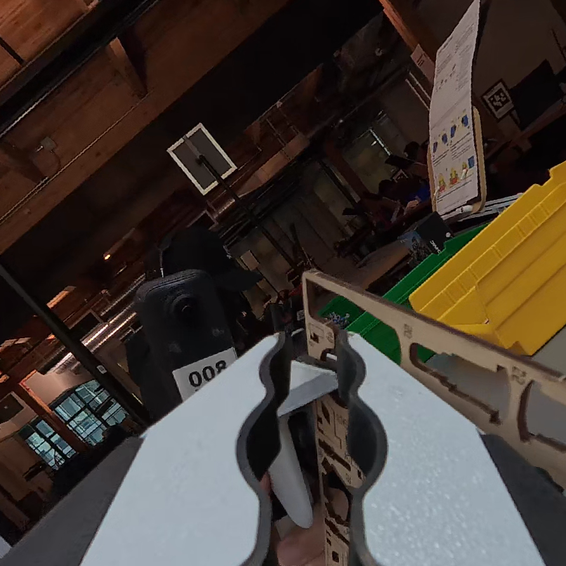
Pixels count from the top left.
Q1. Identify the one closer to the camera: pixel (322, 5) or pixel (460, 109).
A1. pixel (460, 109)

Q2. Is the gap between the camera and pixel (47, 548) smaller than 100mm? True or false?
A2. True

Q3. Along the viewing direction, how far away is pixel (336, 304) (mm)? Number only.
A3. 1142

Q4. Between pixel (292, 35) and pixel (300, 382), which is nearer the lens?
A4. pixel (300, 382)

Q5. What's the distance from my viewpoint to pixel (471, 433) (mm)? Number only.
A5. 89

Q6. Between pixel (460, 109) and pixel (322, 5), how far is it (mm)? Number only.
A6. 4535

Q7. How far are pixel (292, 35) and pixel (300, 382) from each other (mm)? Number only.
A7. 5618

